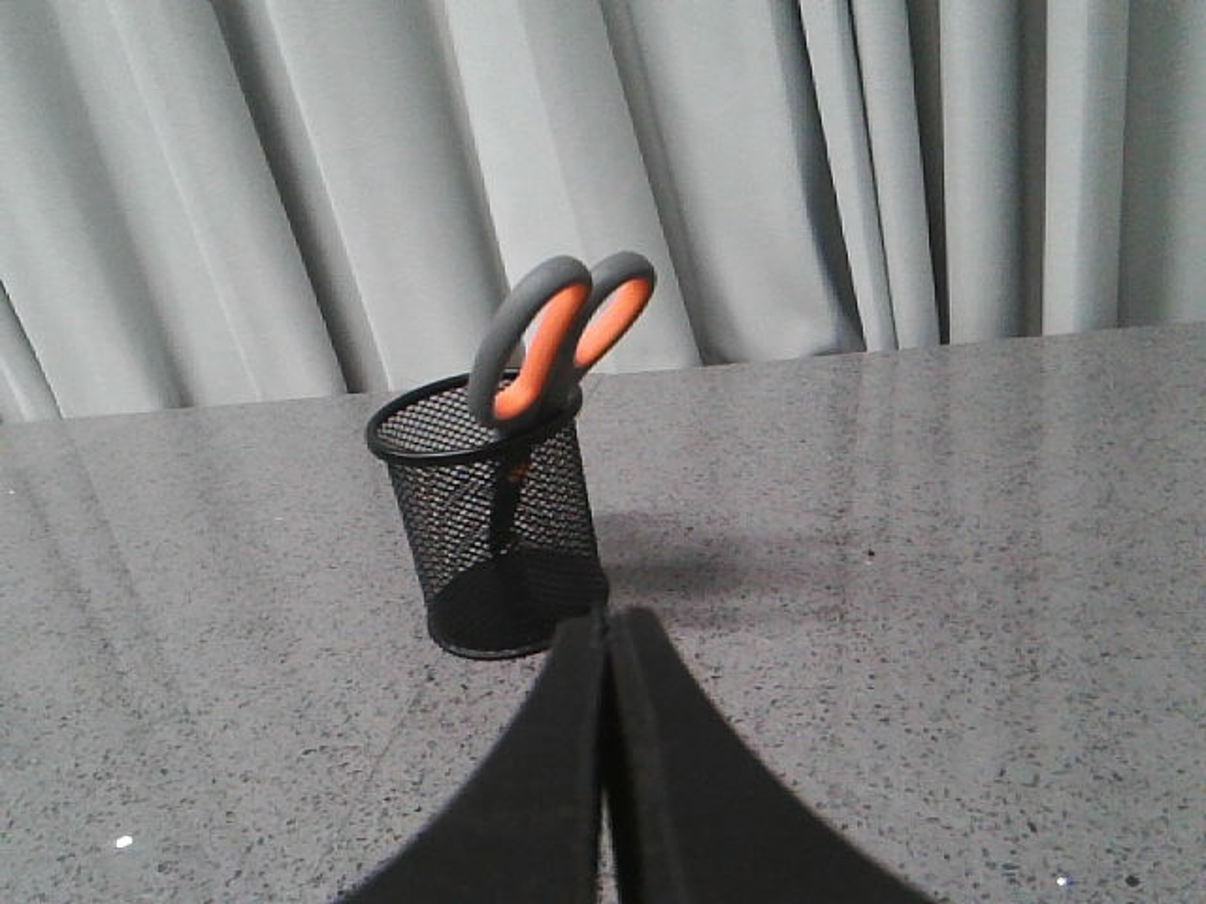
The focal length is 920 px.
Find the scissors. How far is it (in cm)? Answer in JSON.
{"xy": [568, 292], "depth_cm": 29.4}
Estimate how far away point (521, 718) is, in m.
0.087
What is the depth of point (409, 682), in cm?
37.6
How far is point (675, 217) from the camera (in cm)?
65.9
